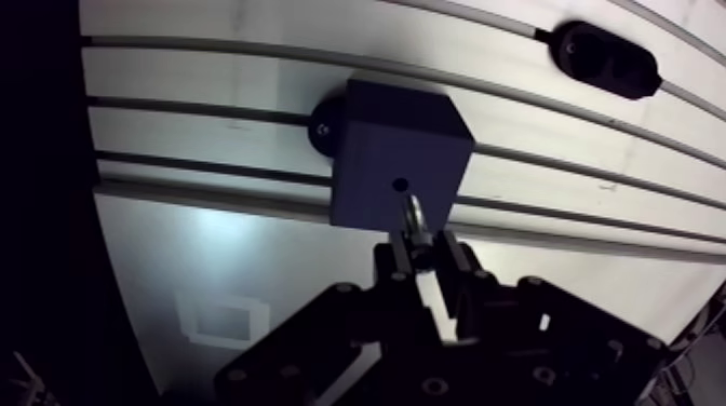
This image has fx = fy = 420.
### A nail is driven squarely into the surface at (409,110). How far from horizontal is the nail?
4 degrees

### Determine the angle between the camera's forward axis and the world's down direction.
33 degrees

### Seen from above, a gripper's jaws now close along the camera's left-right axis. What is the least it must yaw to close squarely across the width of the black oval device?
74 degrees

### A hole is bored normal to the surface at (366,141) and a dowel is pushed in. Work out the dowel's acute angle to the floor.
90 degrees

